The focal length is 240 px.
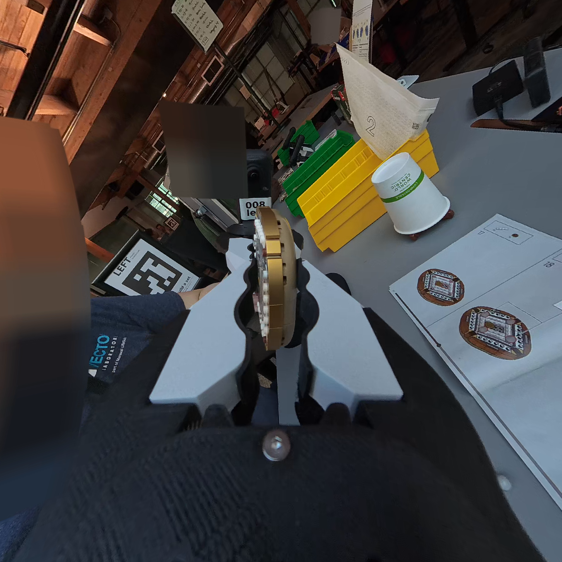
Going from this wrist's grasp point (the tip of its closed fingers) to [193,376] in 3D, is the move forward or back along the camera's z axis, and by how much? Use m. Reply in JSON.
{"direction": "back", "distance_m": 0.085}

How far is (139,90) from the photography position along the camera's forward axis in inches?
159.81

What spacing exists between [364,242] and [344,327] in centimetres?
47.0

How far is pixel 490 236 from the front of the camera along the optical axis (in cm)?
32.4

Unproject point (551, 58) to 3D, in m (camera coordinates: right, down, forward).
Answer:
(0.506, -0.417, 0.441)

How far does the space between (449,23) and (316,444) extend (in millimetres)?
4999

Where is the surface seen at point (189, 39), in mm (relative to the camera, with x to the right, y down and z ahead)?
(-1455, -3827, 3739)

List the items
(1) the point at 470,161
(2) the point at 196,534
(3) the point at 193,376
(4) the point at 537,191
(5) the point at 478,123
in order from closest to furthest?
(2) the point at 196,534
(3) the point at 193,376
(4) the point at 537,191
(1) the point at 470,161
(5) the point at 478,123

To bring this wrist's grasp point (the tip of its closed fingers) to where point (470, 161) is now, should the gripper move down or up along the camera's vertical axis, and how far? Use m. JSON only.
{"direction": "up", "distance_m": 0.208}

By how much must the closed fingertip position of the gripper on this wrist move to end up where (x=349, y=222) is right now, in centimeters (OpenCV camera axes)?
(15.3, -11.7, 37.1)

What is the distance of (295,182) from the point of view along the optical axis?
96.7cm

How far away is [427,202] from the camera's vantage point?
371 millimetres

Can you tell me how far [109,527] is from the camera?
0.131 ft

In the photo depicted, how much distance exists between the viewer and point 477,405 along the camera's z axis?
0.772 ft

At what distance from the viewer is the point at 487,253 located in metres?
0.314

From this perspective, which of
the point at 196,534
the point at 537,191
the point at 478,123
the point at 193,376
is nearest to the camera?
the point at 196,534

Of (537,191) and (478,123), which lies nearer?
(537,191)

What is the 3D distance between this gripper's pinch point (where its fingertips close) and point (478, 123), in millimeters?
601

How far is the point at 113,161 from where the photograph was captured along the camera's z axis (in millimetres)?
4655

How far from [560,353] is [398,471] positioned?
28.1cm

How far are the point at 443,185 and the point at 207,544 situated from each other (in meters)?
0.567

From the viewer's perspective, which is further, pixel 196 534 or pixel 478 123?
pixel 478 123

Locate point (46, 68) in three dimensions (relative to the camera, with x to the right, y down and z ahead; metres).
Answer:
(-2.717, -2.466, 2.731)

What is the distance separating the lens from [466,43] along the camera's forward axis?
2306mm

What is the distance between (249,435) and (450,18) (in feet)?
16.667

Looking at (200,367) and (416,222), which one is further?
(416,222)

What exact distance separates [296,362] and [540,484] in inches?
12.40
